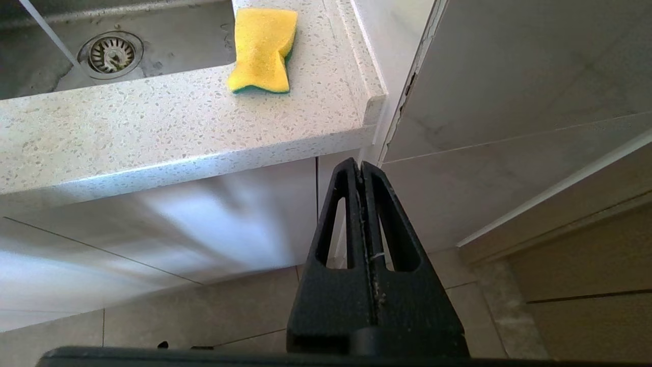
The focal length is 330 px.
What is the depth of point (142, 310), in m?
1.07
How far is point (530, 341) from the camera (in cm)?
106.5
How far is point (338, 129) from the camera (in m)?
0.31
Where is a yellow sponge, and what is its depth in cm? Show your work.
Position in the image: (266, 26)
Edge pixels: (236, 48), (287, 54)
Size in the image = √((287 − 236)² + (54 − 48)²) = 51 px
Real size ≈ 5.2 cm
Distance = focal length × real size / size in the image = 330 × 5.2 / 51 = 33.6 cm
